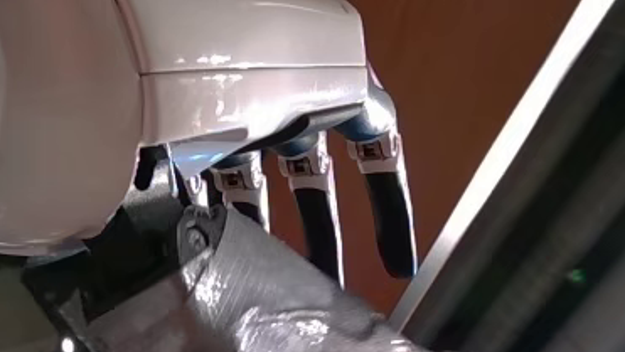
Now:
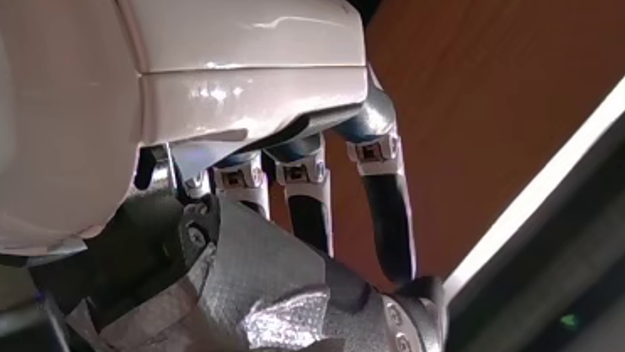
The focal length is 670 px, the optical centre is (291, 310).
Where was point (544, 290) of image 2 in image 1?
[553, 249]
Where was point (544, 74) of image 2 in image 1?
[509, 19]
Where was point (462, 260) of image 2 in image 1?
[457, 219]
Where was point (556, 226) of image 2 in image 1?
[555, 183]
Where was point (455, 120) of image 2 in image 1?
[428, 80]
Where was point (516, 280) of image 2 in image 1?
[522, 243]
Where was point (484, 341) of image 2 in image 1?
[500, 309]
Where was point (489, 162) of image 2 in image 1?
[468, 116]
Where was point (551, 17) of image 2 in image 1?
out of view
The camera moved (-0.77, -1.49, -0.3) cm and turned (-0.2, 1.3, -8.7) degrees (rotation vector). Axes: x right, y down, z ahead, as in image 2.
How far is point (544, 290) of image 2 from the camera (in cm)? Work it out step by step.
Match in image 1: (553, 249)
Lens distortion: small
Corrected for the turn = (553, 249) rotated by (0.2, -1.3, 8.7) degrees = (542, 286)
Disparity in y = 286 − 290 = -4 px, too small to triangulate
Estimated depth ≈ 221.2 cm
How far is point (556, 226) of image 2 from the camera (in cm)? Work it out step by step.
Match in image 1: (555, 183)
Lens distortion: small
Corrected for the turn = (555, 183) rotated by (0.2, -1.3, 8.7) degrees = (554, 222)
Disparity in y = 222 − 226 = -4 px, too small to triangulate
Estimated depth ≈ 218.1 cm
